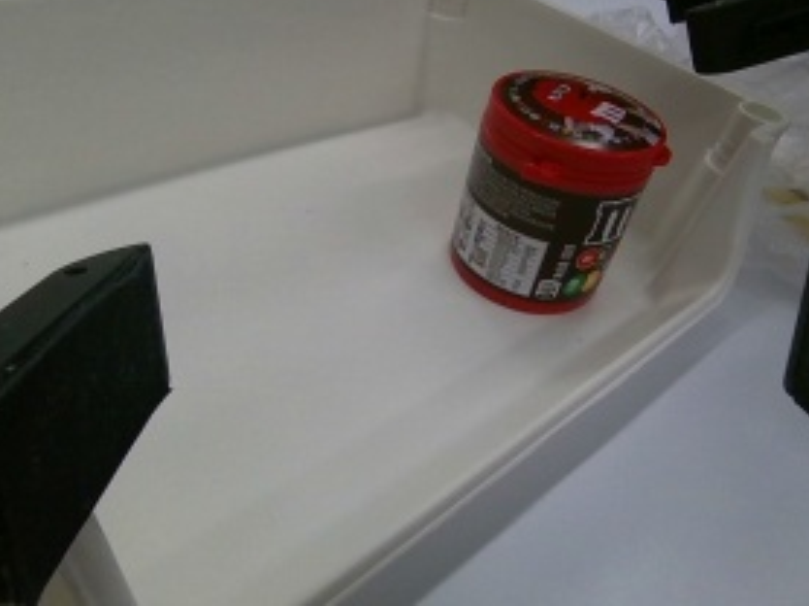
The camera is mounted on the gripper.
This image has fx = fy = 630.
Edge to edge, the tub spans 0.060m.
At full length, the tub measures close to 0.091m.
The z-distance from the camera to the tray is 0.243m.
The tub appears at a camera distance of 0.214m.
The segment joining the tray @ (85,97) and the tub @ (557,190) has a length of 0.182m.
